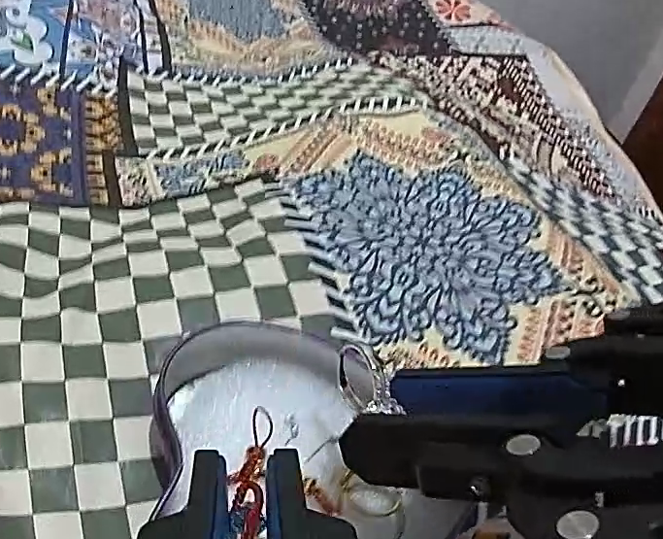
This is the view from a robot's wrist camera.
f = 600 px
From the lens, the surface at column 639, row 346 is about 0.137 metres away.
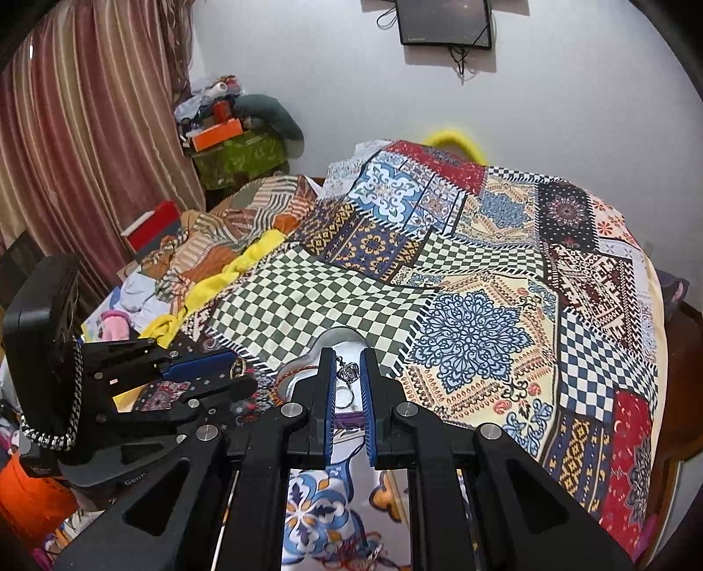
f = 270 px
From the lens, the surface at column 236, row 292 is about 0.375 metres away.
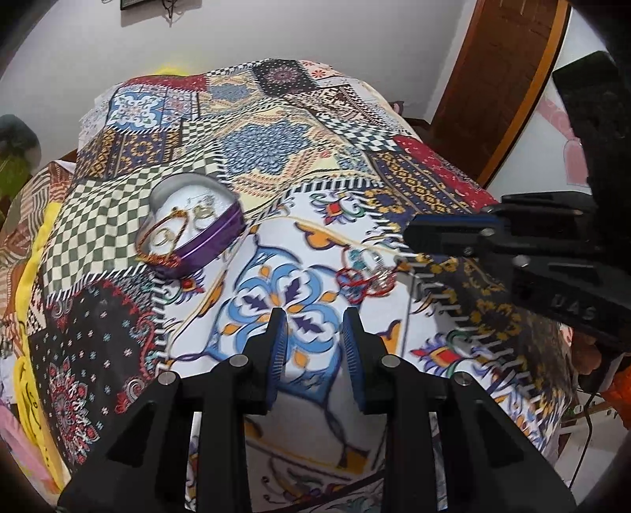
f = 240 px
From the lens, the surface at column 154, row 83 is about 0.389 metres away.
